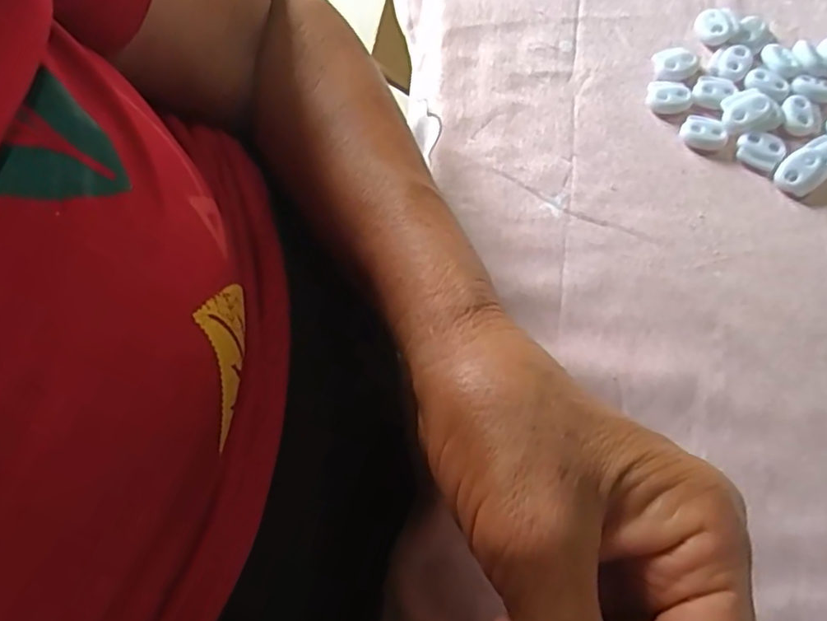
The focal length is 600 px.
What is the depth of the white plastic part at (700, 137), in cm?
29.5
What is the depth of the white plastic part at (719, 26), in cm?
31.5
